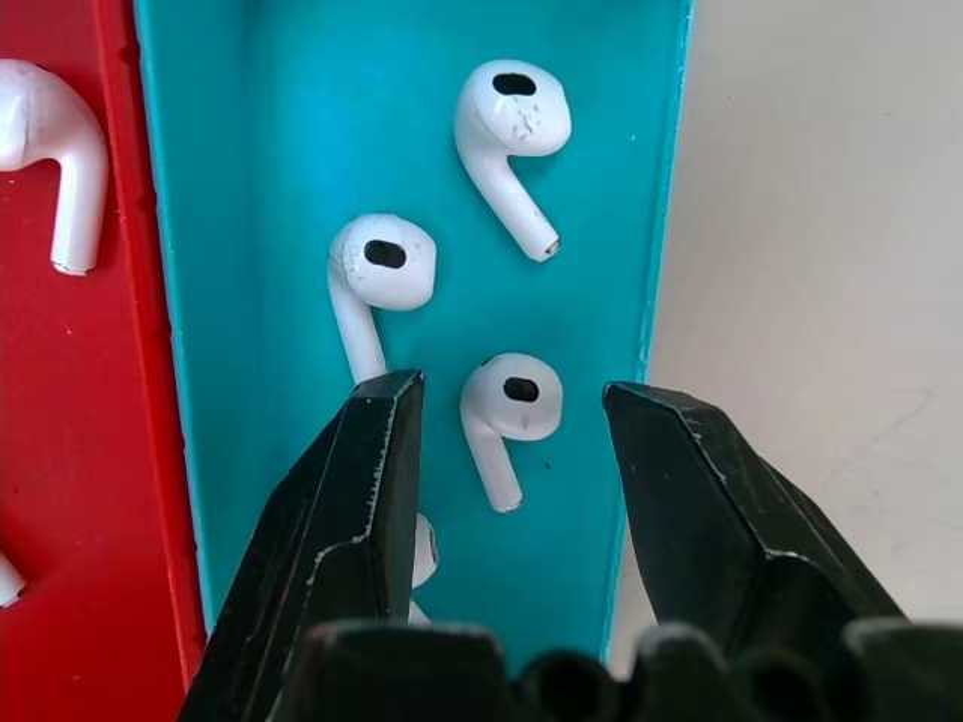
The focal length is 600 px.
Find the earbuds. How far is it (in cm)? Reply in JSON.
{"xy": [509, 409], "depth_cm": 10.3}
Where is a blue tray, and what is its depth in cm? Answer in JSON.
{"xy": [271, 181], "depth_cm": 9.8}
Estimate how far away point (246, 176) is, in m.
0.10
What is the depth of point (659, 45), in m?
0.10
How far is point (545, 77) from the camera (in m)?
0.09
